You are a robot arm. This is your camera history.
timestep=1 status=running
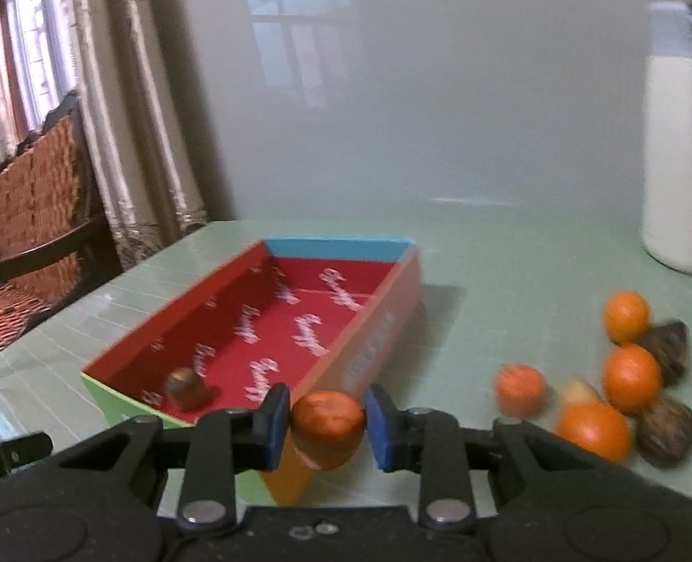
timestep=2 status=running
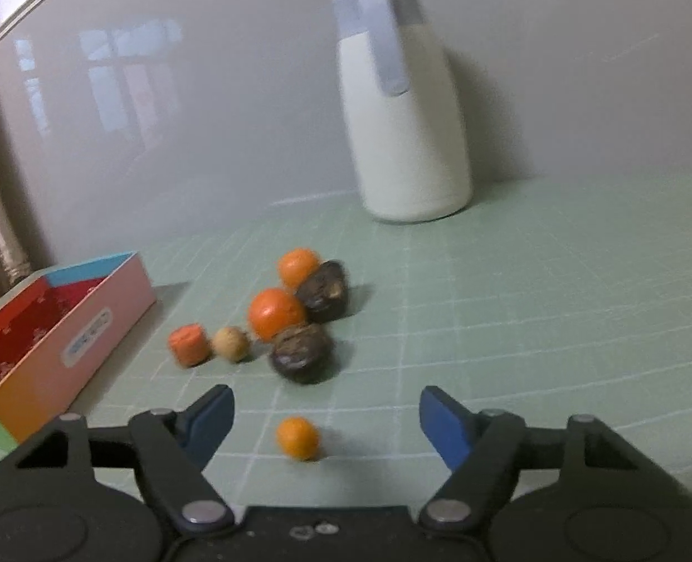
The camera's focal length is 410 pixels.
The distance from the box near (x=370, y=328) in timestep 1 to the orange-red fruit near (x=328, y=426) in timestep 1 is 14.2 cm.
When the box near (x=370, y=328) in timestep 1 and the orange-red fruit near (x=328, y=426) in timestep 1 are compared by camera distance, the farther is the box.
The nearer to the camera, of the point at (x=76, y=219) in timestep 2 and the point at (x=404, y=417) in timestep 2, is the point at (x=404, y=417) in timestep 2.
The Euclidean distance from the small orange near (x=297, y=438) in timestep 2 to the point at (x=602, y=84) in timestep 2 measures 55.8 cm.
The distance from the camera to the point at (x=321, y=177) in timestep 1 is 66.3 cm.
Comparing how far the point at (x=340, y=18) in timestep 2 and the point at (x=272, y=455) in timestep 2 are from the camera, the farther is the point at (x=340, y=18) in timestep 2.
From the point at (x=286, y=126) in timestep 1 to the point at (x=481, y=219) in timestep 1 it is 35.2 cm.
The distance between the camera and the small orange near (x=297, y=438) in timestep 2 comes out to 18.5 cm.
